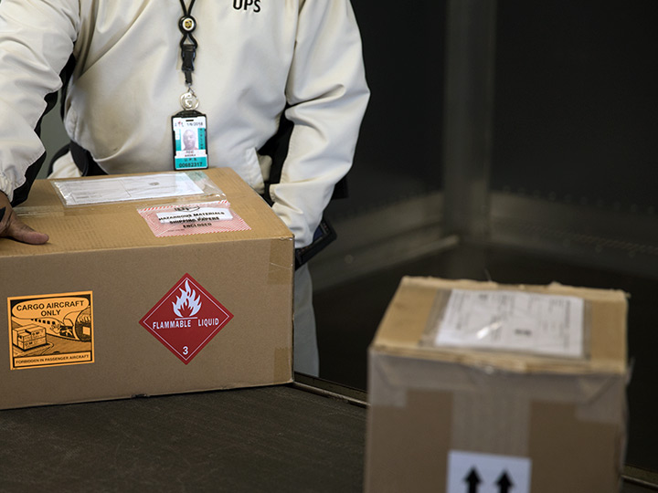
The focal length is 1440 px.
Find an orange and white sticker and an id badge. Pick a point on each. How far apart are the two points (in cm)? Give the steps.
Orange and white sticker: at (193, 219), depth ~ 223.2 cm
Id badge: at (190, 141), depth ~ 265.7 cm
Offset across the image ~ 15.4 cm
Depth offset = 265.7 - 223.2 = 42.5 cm
Total distance = sqrt(offset across the image**2 + depth offset**2) = sqrt(15.4**2 + 42.5**2) = 45.2 cm
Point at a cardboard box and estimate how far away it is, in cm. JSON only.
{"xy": [126, 294], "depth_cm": 215.4}
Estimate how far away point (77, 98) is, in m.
2.785
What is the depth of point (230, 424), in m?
2.157
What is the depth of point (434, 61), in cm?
506.5
